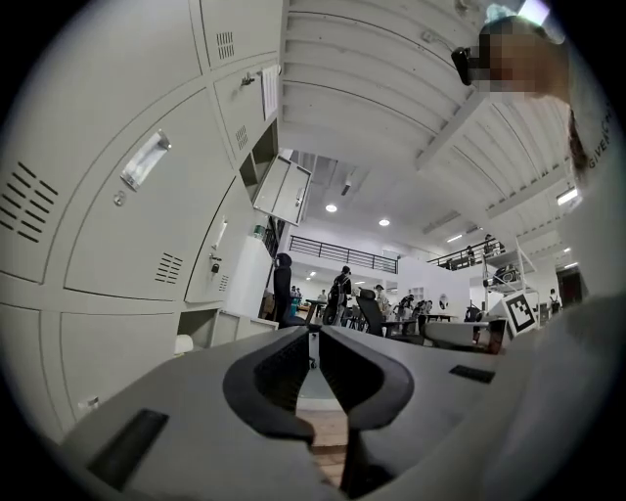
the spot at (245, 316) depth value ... 0.541 meters
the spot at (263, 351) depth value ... 0.065 meters
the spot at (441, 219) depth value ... 4.898 meters
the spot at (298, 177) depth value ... 0.886 meters
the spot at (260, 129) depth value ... 0.495 meters
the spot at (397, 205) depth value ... 5.077 meters
